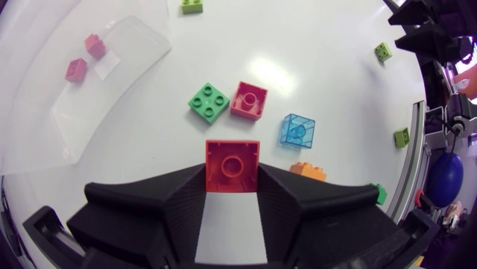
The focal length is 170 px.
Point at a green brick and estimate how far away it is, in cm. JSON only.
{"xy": [209, 101], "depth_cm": 17.0}
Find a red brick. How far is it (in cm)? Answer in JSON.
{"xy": [232, 166], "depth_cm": 10.6}
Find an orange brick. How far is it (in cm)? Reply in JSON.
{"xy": [308, 171], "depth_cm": 15.1}
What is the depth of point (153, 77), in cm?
19.3
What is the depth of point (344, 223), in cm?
3.5
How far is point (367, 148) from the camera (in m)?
0.193
